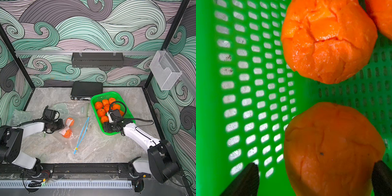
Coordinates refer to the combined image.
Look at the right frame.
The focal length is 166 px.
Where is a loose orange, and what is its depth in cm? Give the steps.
Position in the image: (329, 154)
Endpoints: (284, 143), (372, 172)
Apparent size = √((372 − 284)² + (172 − 143)²) = 93 px
Actual size ≈ 5.3 cm
Depth = focal length × actual size / apparent size = 166 × 5.3 / 93 = 9.5 cm
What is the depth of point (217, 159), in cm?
8.2
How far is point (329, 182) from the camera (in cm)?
8.9
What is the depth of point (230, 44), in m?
0.10
